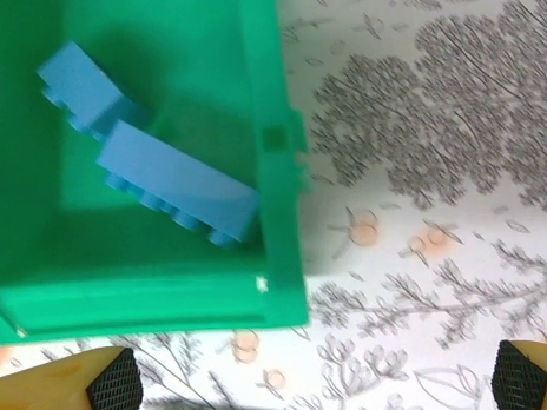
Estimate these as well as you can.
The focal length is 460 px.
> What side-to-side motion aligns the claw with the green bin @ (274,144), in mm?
left: 11 millimetres
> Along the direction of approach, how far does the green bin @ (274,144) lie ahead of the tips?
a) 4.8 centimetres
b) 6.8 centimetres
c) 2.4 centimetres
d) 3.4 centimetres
a
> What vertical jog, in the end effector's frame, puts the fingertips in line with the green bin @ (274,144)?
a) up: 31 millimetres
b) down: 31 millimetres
a
